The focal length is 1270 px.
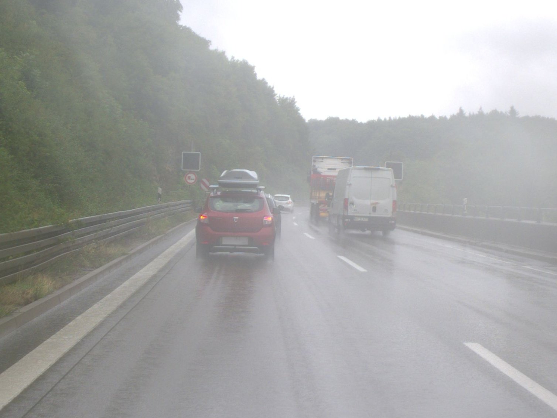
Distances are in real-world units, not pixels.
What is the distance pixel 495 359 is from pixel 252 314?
48.0ft

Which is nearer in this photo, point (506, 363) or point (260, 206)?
point (506, 363)

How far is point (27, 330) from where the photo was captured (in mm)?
13063

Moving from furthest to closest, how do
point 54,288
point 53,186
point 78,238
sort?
point 53,186
point 78,238
point 54,288

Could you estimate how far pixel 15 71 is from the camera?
29.1m

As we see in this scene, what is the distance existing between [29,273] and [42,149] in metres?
15.6

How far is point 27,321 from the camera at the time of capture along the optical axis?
13.3 meters

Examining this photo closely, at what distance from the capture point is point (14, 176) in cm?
2519

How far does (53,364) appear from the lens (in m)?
11.0

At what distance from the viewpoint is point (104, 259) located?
21188 millimetres

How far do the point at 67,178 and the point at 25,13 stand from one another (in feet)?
30.9

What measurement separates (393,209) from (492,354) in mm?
33098

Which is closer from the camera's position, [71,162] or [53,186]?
[53,186]

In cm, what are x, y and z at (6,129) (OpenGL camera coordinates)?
(-528, 153, -2459)

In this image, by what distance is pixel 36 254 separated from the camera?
61.1ft

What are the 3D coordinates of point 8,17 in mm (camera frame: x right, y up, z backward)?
(-8846, 6215, -41587)

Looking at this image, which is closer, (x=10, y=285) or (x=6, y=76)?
(x=10, y=285)

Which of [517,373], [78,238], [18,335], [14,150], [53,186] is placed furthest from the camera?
[53,186]

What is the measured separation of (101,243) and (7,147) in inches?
307

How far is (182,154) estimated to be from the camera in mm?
74690

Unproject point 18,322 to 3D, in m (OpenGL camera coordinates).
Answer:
(-2.70, -1.16, -13.16)

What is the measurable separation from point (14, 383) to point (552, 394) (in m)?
4.12

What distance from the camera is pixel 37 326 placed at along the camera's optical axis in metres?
13.9
